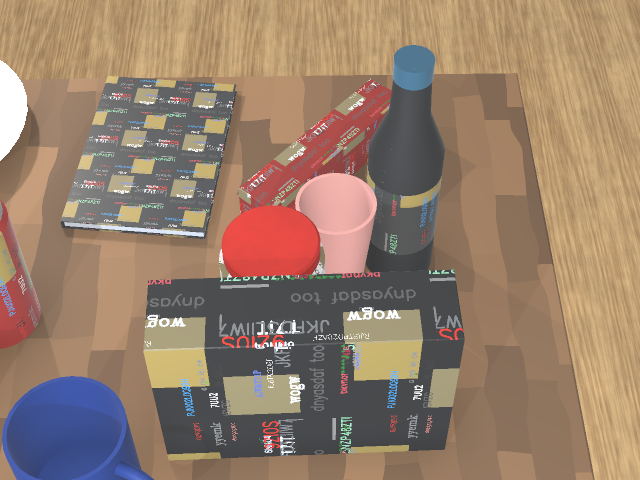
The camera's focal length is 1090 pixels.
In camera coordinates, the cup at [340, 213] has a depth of 916 mm.
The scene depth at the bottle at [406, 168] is 838 mm.
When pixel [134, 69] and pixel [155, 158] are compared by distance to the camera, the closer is pixel [155, 158].
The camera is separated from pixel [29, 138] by 1060 mm.
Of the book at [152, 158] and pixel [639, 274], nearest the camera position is the book at [152, 158].
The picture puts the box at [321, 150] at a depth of 981 mm.
